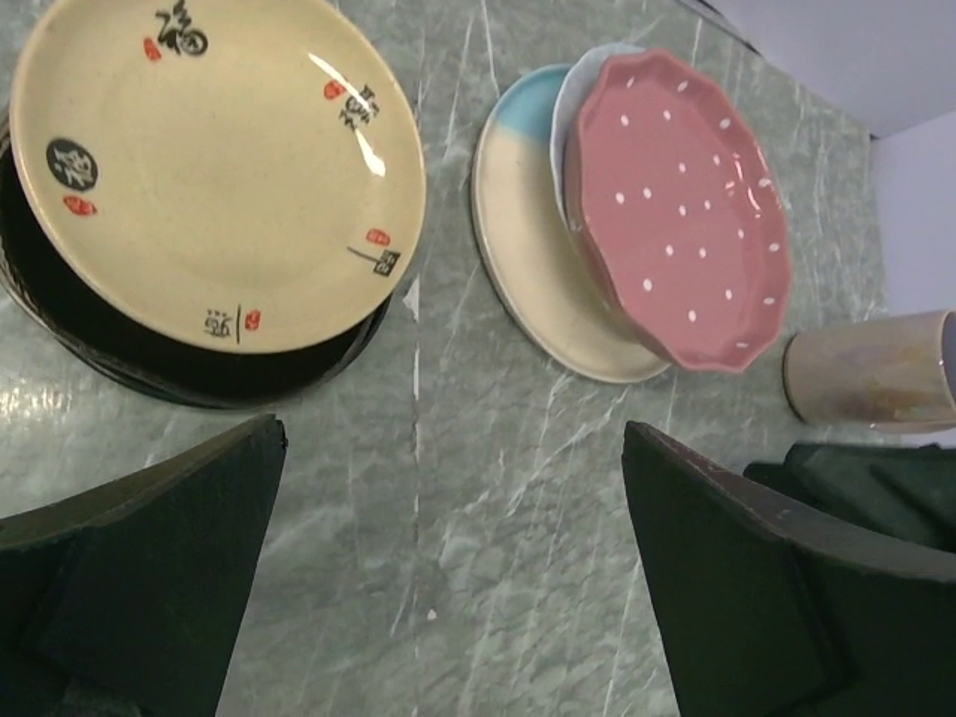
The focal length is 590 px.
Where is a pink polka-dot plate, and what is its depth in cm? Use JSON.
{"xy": [675, 212], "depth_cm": 35.1}
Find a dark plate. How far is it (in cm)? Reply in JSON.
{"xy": [160, 366], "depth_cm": 21.0}
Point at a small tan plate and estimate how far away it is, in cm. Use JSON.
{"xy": [220, 165], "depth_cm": 23.6}
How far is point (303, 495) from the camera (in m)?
0.265
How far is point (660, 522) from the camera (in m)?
0.117
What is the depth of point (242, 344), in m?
0.227
